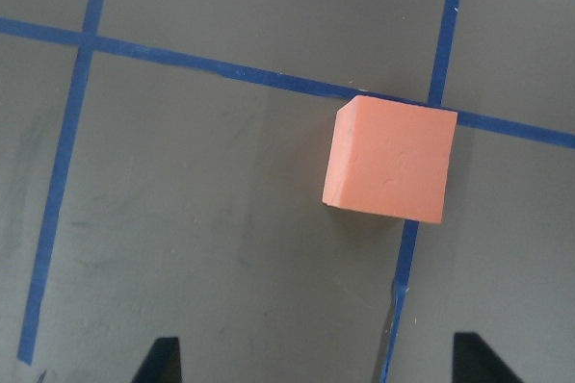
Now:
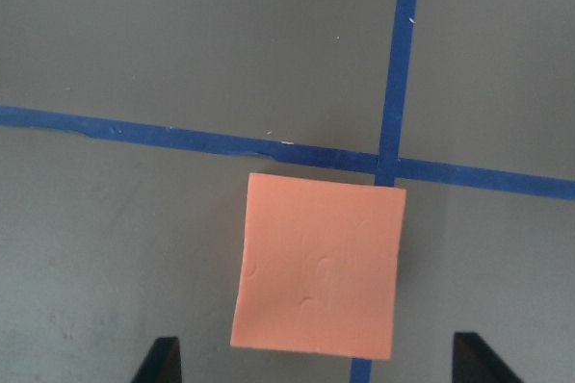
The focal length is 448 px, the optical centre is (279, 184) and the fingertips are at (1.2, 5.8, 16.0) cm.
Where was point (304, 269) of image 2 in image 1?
[389, 160]
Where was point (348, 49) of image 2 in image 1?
[409, 26]
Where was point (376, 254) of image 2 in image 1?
[435, 153]
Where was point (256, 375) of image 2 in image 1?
[330, 257]
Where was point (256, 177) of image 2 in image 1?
[360, 96]
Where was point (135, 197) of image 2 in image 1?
[251, 122]
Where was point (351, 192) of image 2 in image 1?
[421, 112]
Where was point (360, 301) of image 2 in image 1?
[424, 183]
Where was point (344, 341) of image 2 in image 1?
[412, 209]
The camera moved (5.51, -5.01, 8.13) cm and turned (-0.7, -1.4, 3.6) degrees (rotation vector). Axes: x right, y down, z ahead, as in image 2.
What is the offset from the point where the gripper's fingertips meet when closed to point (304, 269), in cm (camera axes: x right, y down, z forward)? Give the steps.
Same point in image 1: (389, 160)
Lens distortion: small
With the camera's turn undone = (389, 160) rotated by (0.7, 1.4, -3.6) degrees = (399, 147)
Shift in y = 147 − 269 = -122 px
Pixels from centre = 147 − 184 = -37 px
Depth = (focal length × move down − pixels from centre × move ahead) ÷ shift = (448 × (-5.01) − (-37) × 8.13) ÷ (-122) = (-2244.48 − (-300.81)) ÷ (-122) = -1943.67 ÷ (-122) = 15.9 cm
Right of the camera = (x − centre x) × depth ÷ focal length = (304 − 279) × 15.9 ÷ 448 = 0.9 cm
Down from the camera = (y − centre y) × depth ÷ focal length = (269 − 184) × 15.9 ÷ 448 = 3.0 cm
Offset = (right, down, depth) − fingertips = (0.9, 3.0, 15.9) − (1.2, 5.8, 16.0) = (-0.3, -2.8, -0.1) cm
Between the fingers? no
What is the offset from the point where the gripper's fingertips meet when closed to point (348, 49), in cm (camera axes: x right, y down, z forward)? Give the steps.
Same point in image 1: (409, 26)
Lens distortion: small
With the camera's turn undone = (409, 26) rotated by (0.7, 1.4, -3.6) degrees = (411, 10)
Shift in x = 411 − 348 = 63 px
Pixels from centre = 411 − 279 = 132 px
Depth = (focal length × move right − pixels from centre × move ahead) ÷ shift = (448 × 5.51 − 132 × 8.13) ÷ 63 = (2468.48 − 1073.16) ÷ 63 = 1395.32 ÷ 63 = 22.1 cm
Right of the camera = (x − centre x) × depth ÷ focal length = (348 − 279) × 22.1 ÷ 448 = 3.4 cm
Down from the camera = (y − centre y) × depth ÷ focal length = (49 − 184) × 22.1 ÷ 448 = -6.7 cm
Offset = (right, down, depth) − fingertips = (3.4, -6.7, 22.1) − (1.2, 5.8, 16.0) = (2.2, -12.5, 6.1) cm
Between the fingers? no
